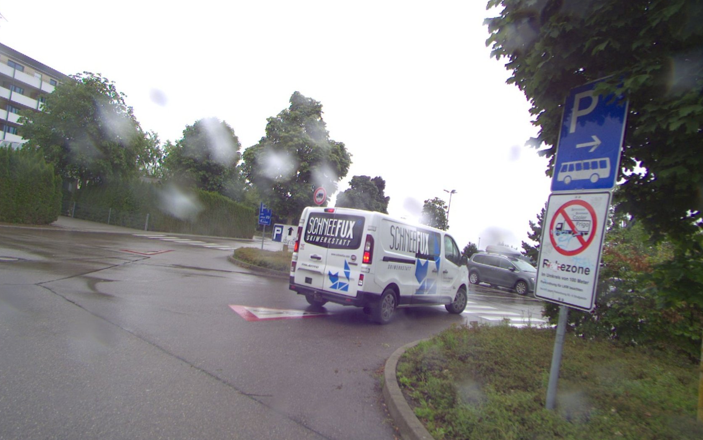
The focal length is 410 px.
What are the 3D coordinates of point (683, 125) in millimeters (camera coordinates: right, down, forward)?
(2103, -578, 2680)

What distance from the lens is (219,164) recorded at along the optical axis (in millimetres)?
41195

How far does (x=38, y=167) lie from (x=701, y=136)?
74.0 ft

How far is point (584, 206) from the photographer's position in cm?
335

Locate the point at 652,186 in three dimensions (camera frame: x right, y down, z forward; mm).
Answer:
(2599, -273, 3635)

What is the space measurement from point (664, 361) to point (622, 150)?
4.64m

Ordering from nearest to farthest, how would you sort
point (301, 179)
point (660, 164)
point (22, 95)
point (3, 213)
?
1. point (660, 164)
2. point (301, 179)
3. point (3, 213)
4. point (22, 95)

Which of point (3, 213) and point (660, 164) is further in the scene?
point (3, 213)

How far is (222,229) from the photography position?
3388 cm

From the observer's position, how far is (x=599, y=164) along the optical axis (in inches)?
130

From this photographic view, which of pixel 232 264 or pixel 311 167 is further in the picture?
pixel 311 167

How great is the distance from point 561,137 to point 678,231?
1519 millimetres

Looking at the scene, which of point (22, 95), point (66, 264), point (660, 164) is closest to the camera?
point (660, 164)

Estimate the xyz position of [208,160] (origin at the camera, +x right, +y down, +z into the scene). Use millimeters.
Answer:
(-13801, -5460, 39676)

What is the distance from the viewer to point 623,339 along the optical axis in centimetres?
674

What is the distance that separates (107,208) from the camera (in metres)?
25.0

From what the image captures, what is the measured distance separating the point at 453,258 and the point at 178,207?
22.3m

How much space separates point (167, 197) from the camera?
85.8 ft

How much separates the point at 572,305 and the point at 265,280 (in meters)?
9.11

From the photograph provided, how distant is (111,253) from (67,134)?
57.3ft

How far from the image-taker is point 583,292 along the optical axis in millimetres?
3216

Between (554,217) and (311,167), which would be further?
(311,167)

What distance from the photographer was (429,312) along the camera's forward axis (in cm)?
972
